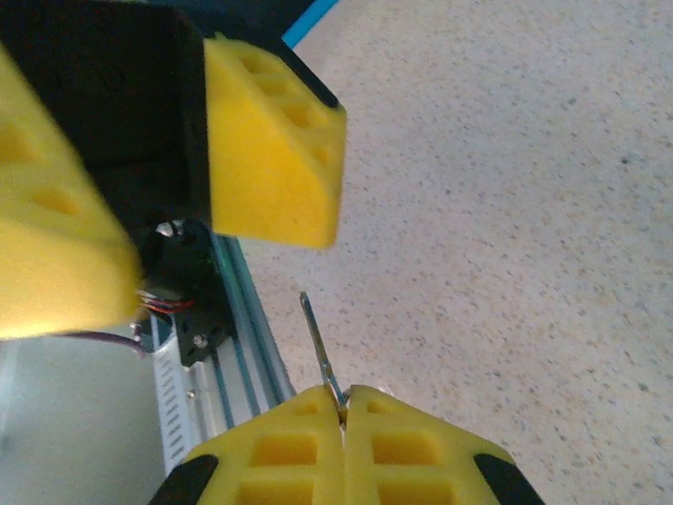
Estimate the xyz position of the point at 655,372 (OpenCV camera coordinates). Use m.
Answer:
(0.158, 0.058, 0.202)

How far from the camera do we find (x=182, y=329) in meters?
0.435

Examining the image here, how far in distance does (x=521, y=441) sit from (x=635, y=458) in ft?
0.168

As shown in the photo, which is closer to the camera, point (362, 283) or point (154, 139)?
point (154, 139)

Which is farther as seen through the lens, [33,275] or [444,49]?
[444,49]

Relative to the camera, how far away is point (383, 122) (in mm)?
399

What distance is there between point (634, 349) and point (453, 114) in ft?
0.744

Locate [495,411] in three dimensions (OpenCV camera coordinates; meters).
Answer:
(0.091, 0.090, 0.237)

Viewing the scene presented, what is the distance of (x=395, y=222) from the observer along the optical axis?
1.112ft

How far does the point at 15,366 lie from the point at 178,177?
77.9cm

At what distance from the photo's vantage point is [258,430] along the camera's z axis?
0.235 ft

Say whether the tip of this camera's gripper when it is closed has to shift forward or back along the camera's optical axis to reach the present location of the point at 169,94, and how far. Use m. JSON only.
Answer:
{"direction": "forward", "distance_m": 0.032}

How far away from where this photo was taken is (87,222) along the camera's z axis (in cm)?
6.2

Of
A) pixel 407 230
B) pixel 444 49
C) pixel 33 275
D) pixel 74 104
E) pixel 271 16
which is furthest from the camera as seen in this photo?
pixel 271 16

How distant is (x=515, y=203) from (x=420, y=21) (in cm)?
26.3

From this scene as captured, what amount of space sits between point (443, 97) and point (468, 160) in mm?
81

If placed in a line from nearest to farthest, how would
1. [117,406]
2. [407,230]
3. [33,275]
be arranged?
[33,275]
[407,230]
[117,406]

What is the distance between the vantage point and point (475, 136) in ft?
1.074

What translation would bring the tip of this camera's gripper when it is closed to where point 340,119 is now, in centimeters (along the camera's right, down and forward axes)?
(-0.1, -7.0, 1.2)

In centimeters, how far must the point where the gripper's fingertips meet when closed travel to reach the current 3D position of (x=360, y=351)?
21.8

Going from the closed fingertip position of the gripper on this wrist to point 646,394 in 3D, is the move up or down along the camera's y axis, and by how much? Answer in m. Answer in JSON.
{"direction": "down", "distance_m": 0.033}

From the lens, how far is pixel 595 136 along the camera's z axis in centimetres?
27.0

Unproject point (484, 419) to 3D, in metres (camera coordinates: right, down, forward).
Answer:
(0.085, 0.095, 0.239)

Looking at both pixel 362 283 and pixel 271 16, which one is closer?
pixel 362 283

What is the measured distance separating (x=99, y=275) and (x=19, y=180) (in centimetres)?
1.9

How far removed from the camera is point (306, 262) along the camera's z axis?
381mm

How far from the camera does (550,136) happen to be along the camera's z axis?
0.948ft
